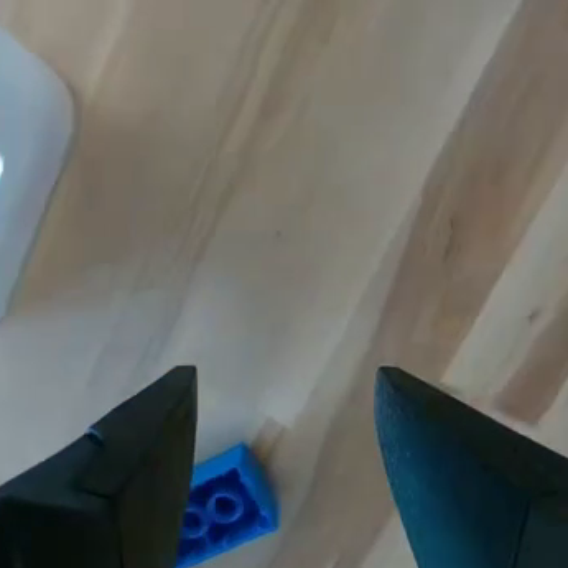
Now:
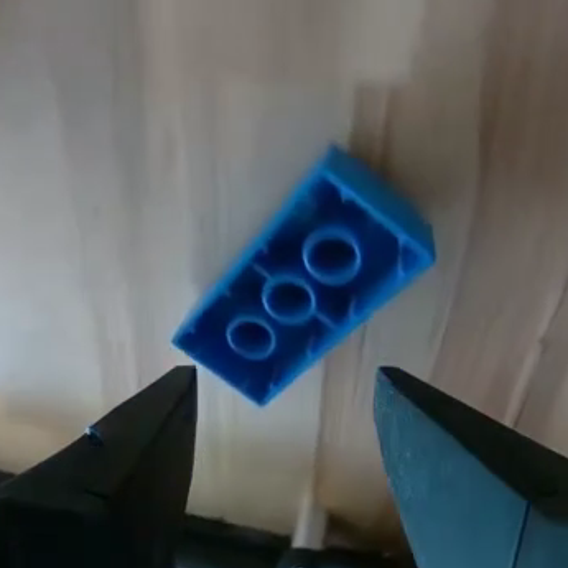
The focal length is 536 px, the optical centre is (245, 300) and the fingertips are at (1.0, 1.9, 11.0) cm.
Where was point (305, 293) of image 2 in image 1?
[202, 523]
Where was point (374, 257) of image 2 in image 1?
[246, 514]
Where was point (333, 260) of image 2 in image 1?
[224, 509]
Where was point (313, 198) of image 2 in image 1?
[226, 475]
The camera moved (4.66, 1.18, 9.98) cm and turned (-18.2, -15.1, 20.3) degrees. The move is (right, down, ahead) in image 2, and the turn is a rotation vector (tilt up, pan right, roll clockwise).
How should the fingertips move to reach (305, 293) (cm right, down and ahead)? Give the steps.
Match in image 1: (202, 523)
Lens distortion: small
Corrected for the turn = (202, 523) rotated by (18.2, 15.1, -20.3) degrees = (388, 324)
Disparity in x = 388 - 305 = 83 px
Pixels from centre = 388 - 245 = 143 px
Depth = (focal length * move right - pixels from centre * move ahead) / disparity = (536 * 4.66 - 143 * 9.98) / 83 = (2497.76 - 1427.14) / 83 = 1070.62 / 83 = 12.9 cm
Right of the camera = (x - centre x) * depth / focal length = (305 - 245) * 12.9 / 536 = 1.4 cm
Down from the camera = (y - centre y) * depth / focal length = (293 - 300) * 12.9 / 536 = -0.2 cm
Offset = (right, down, depth) - fingertips = (1.4, -0.2, 12.9) - (1.0, 1.9, 11.0) = (0.4, -2.1, 1.9) cm
Between the fingers? no
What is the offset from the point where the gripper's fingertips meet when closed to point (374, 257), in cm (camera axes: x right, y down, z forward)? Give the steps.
Match in image 1: (246, 514)
Lens distortion: small
Corrected for the turn = (246, 514) rotated by (18.2, 15.1, -20.3) degrees = (428, 304)
Disparity in x = 428 - 374 = 54 px
Pixels from centre = 428 - 245 = 183 px
Depth = (focal length * move right - pixels from centre * move ahead) / disparity = (536 * 4.66 - 183 * 9.98) / 54 = (2497.76 - 1826.34) / 54 = 671.42 / 54 = 12.4 cm
Right of the camera = (x - centre x) * depth / focal length = (374 - 245) * 12.4 / 536 = 3.0 cm
Down from the camera = (y - centre y) * depth / focal length = (257 - 300) * 12.4 / 536 = -1.0 cm
Offset = (right, down, depth) - fingertips = (3.0, -1.0, 12.4) - (1.0, 1.9, 11.0) = (2.0, -2.9, 1.4) cm
Between the fingers? no
